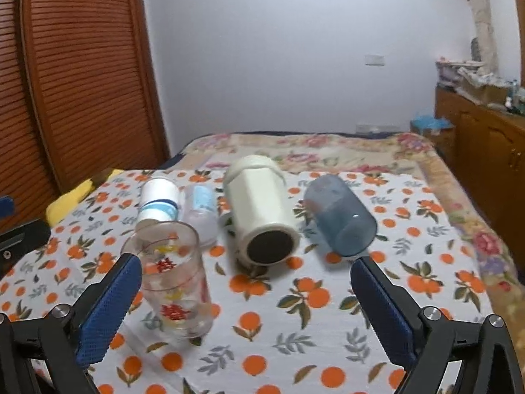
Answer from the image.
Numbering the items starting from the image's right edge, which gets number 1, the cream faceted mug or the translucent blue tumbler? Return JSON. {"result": "the translucent blue tumbler"}
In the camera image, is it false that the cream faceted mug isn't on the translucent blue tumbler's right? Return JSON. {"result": "no"}
